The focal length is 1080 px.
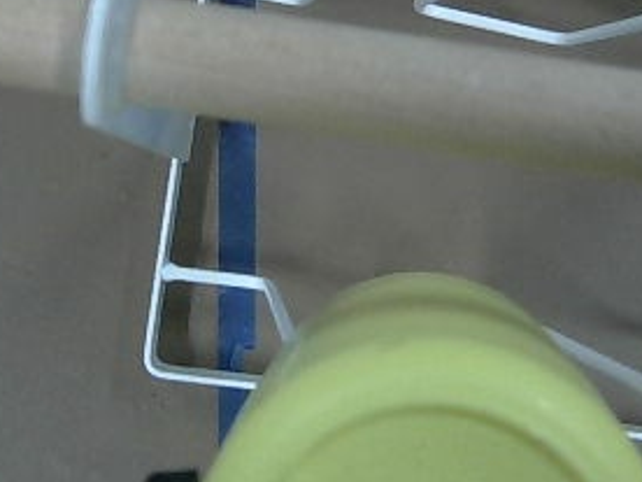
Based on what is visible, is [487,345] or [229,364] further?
[229,364]

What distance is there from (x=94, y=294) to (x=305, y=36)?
186 millimetres

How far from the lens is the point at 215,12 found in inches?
4.93

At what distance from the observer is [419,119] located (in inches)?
4.96

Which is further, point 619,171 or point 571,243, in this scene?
point 571,243

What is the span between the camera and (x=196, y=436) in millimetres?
299

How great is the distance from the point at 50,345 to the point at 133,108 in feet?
0.598

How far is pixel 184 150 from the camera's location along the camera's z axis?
278mm

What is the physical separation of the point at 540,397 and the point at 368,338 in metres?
0.022

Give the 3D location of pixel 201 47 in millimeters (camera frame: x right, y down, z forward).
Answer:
(-14, -22, 123)

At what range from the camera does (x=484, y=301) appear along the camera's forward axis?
0.157 meters

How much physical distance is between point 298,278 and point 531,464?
175 mm

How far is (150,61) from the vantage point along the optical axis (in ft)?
0.403

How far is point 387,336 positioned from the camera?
133 mm

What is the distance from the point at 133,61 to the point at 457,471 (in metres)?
0.060

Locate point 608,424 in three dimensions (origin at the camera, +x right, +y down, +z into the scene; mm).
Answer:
(34, 21, 130)

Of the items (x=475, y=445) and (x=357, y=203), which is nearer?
(x=475, y=445)

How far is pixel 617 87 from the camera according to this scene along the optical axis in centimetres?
12.7

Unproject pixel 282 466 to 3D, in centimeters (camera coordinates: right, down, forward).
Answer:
(-0.4, 2.6, 12.8)

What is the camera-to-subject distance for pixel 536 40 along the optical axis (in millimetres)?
298

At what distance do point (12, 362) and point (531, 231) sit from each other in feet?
0.477
